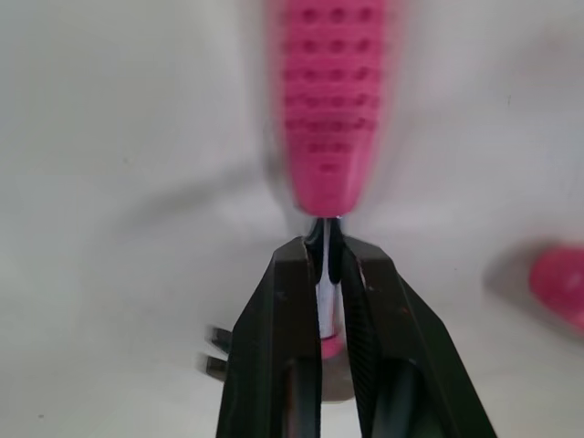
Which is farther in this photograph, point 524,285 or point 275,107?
point 524,285

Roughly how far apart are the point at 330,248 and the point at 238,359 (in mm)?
38

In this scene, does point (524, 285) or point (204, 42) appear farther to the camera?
point (524, 285)

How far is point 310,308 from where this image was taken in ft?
0.213

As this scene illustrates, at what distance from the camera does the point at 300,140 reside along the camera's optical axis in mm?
73

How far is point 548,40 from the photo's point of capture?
0.069m

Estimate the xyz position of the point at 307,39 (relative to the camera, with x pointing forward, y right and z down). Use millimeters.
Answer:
(64, 3, -33)

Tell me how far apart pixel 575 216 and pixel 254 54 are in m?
0.090

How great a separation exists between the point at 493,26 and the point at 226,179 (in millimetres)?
66

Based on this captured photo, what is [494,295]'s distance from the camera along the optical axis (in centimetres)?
10.4

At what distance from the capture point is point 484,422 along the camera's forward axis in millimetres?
54

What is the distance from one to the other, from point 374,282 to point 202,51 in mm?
60

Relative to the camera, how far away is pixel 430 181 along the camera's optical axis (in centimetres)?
8.7

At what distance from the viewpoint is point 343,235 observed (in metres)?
0.089

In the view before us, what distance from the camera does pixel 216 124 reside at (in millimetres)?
83

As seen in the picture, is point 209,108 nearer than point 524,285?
Yes

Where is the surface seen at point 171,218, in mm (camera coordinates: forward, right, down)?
(96, -33, -1)

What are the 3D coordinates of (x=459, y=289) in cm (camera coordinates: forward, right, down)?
(10.3, 4.9, 2.0)

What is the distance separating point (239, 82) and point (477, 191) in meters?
0.063

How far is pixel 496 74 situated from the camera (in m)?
0.073

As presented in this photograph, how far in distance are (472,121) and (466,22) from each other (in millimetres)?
21
